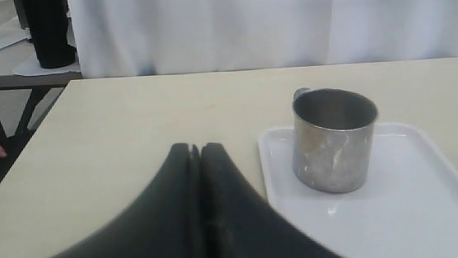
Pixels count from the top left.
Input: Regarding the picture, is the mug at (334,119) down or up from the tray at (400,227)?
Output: up
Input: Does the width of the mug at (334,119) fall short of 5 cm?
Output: no
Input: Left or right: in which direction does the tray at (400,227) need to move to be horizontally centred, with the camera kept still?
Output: left
